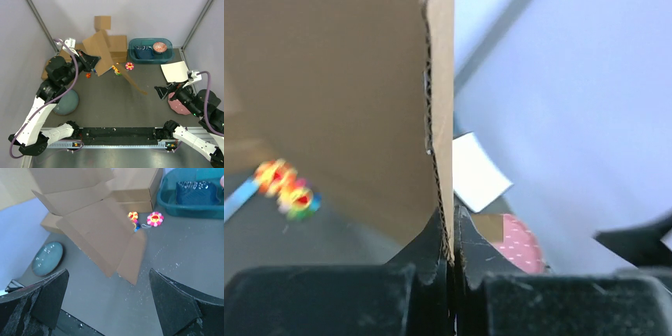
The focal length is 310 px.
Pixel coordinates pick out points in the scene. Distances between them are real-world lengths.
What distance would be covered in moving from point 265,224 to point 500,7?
2.553 ft

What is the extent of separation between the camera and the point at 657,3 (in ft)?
2.065

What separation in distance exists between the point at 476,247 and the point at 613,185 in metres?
0.761

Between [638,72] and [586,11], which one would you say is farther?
[586,11]

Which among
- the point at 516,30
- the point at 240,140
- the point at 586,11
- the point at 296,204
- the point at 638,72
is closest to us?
the point at 240,140

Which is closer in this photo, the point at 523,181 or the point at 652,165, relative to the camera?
the point at 652,165

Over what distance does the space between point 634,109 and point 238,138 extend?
2.621 feet

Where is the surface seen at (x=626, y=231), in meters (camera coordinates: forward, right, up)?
(0.415, 0.248, -0.088)

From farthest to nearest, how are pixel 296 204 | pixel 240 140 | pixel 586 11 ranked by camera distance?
pixel 586 11 > pixel 296 204 > pixel 240 140

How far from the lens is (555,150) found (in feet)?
2.736

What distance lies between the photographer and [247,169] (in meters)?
0.556

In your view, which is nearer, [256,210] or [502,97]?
[256,210]

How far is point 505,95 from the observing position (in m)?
0.927

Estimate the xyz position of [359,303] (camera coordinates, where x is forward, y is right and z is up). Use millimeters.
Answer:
(31, -9, -14)

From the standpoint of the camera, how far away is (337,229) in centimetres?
58.6

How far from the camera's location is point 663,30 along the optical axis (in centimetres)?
62.8

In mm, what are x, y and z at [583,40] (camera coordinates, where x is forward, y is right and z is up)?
(745, 332, 313)

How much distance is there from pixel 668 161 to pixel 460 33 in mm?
613

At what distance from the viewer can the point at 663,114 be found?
648 mm

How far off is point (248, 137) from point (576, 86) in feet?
2.392

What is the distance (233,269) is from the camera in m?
0.463

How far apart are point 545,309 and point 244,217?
60.0cm

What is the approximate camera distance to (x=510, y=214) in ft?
2.804
